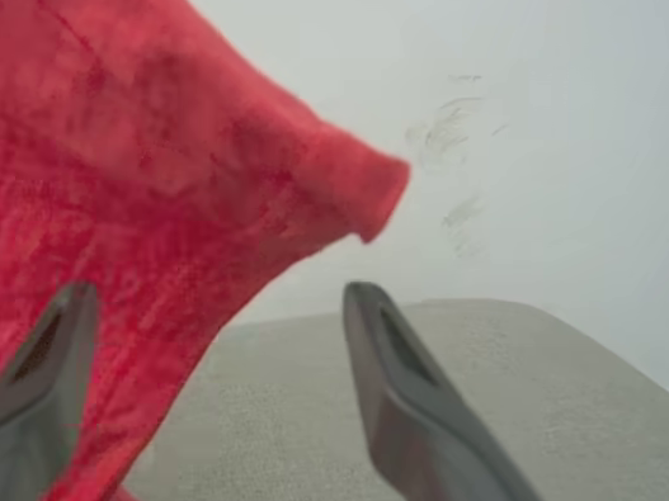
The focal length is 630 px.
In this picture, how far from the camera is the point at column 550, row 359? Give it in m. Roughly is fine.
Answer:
0.45 m.
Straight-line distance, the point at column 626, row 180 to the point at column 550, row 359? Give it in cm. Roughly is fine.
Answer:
38 cm.
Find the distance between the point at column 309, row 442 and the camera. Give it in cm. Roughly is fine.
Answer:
35 cm.
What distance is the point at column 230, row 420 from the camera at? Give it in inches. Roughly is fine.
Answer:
14 in.
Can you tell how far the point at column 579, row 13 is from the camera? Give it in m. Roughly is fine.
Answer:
0.68 m.
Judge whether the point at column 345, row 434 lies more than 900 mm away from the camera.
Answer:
No.
